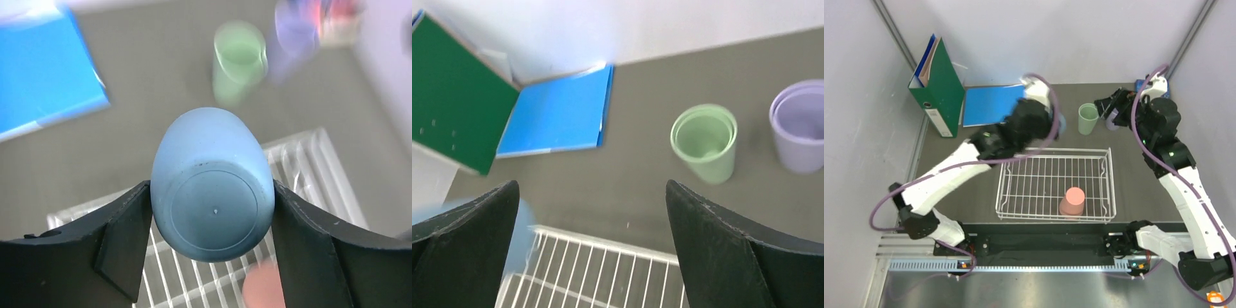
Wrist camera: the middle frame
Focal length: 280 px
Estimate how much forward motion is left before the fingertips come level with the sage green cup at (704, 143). 228 mm.
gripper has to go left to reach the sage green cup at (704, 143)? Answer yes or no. No.
